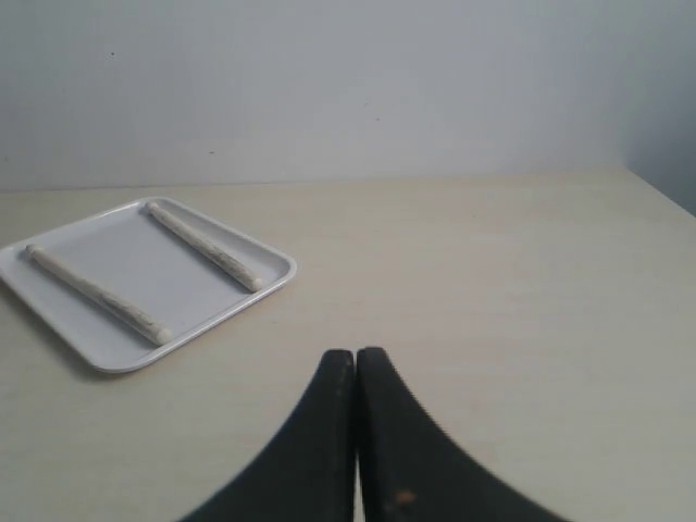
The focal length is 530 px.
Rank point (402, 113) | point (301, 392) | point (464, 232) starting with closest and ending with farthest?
point (301, 392), point (464, 232), point (402, 113)

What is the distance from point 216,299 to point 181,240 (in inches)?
4.73

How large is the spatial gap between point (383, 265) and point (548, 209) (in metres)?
0.233

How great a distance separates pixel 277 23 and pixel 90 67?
0.216 m

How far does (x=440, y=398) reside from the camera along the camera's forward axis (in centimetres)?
36.8

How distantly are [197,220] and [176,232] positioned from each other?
32 mm

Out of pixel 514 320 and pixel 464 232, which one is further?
pixel 464 232

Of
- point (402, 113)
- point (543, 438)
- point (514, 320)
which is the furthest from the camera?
point (402, 113)

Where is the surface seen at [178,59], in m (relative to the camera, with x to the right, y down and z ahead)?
(-0.189, -0.203, 0.608)

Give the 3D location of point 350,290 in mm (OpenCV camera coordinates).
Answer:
(4, 46, 481)

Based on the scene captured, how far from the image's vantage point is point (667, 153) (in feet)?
2.342

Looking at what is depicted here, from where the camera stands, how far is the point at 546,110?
670mm

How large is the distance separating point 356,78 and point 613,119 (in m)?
0.331

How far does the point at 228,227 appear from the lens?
57.0 cm

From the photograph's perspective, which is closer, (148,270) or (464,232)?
(148,270)

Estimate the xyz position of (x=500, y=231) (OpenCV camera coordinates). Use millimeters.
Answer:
(166, -9, 578)

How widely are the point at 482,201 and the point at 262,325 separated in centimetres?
32.8

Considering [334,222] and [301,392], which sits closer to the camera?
[301,392]

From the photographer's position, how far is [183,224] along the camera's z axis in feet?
1.883

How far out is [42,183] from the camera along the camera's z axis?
2.230ft

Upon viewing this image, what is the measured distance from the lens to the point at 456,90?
2.126 ft

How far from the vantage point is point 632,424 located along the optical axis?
1.142 feet

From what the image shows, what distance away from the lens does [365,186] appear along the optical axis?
2.246 ft
